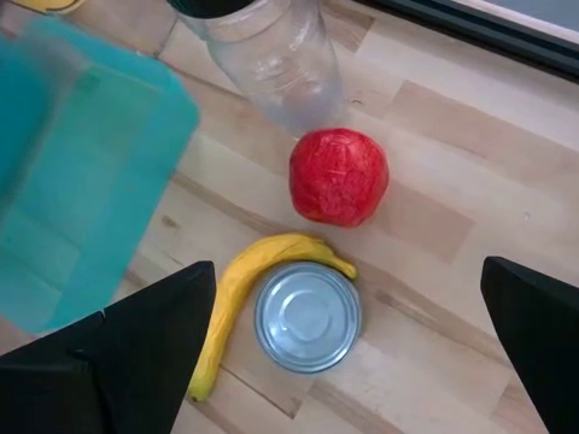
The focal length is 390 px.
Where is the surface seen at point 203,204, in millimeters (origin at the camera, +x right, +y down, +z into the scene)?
(-83, -12, 389)

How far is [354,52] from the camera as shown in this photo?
36.7 cm

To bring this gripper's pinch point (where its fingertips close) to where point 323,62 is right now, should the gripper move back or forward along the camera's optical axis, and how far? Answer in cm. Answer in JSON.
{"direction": "forward", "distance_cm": 15.9}

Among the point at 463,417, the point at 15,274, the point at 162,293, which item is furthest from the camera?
the point at 15,274

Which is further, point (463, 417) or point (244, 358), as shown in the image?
point (244, 358)

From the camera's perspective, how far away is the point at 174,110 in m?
0.36

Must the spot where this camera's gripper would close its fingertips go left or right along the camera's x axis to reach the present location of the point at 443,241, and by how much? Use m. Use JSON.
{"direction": "right", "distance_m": 0.109}

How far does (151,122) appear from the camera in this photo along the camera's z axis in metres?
0.34

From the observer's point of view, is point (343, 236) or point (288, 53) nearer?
point (288, 53)

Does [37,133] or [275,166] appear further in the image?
[37,133]

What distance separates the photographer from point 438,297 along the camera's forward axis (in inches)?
12.24

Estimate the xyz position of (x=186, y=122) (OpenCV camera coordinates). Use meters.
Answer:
(-0.099, -0.092, 0.387)

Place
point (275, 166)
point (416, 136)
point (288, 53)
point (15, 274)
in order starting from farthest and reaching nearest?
point (15, 274) > point (275, 166) > point (416, 136) > point (288, 53)

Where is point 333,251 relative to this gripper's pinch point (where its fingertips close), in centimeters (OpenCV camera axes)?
(2.0, 1.2, 23.4)

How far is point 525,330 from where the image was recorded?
0.09 m

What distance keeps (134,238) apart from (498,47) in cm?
37.7

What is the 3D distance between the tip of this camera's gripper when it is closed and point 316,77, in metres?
0.20

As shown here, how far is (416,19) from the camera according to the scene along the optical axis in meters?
0.35

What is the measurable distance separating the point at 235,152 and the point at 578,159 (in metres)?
0.30

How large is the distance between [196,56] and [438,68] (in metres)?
0.25

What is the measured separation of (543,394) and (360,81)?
0.33 metres

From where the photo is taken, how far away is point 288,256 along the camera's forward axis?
0.33 meters

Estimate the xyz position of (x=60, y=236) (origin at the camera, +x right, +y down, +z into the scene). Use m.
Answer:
(-0.241, 0.021, 0.433)

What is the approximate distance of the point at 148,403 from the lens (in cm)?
7.6

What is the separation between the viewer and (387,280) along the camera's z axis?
325mm

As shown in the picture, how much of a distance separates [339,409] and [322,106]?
9.73 inches
